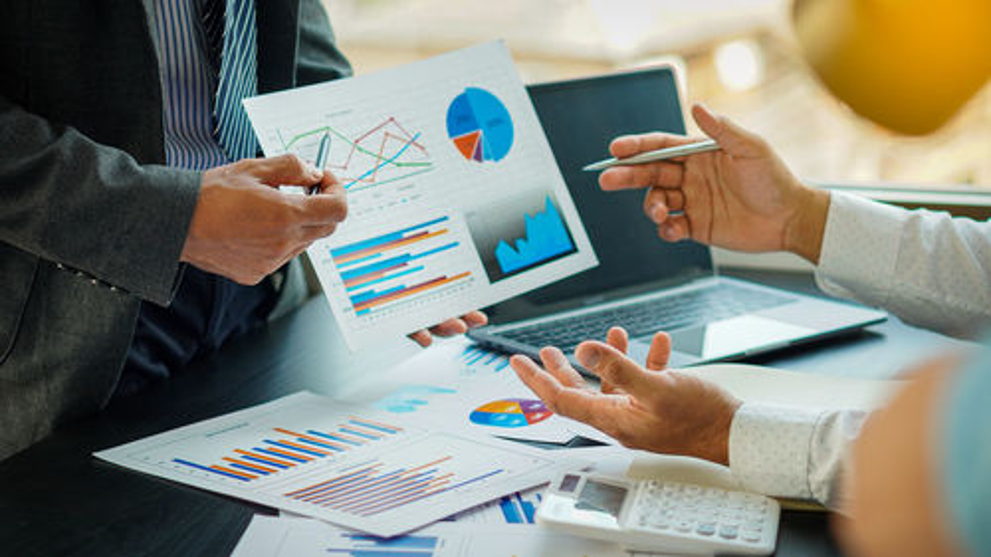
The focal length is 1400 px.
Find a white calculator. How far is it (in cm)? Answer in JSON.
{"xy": [660, 516], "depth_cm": 86.1}
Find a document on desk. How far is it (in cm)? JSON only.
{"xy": [341, 464], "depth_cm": 96.6}
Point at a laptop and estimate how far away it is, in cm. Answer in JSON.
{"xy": [641, 256], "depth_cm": 131.8}
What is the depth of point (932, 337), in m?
1.187
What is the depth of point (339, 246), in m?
1.095
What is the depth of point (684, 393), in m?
0.913
